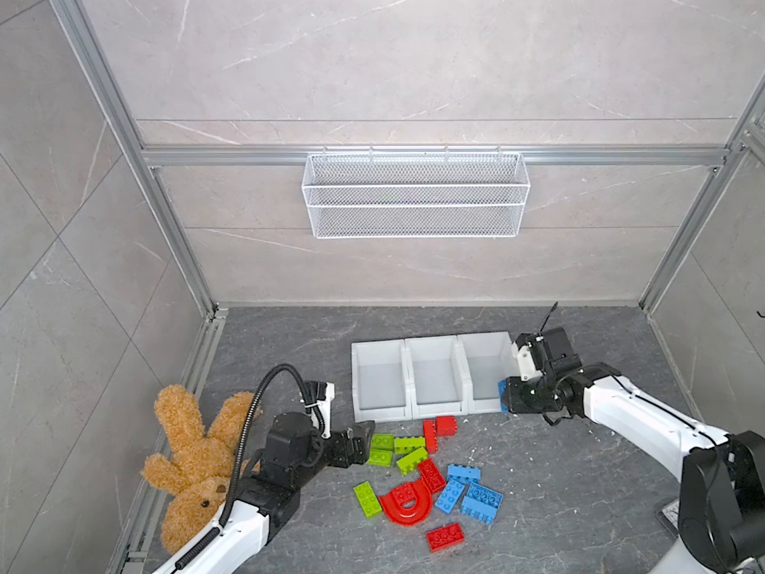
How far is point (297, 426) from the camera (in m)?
0.649
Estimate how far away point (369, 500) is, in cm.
87.6
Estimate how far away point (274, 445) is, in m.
0.634
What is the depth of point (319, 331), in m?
1.182
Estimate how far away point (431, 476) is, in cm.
91.0
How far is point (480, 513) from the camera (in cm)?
85.5
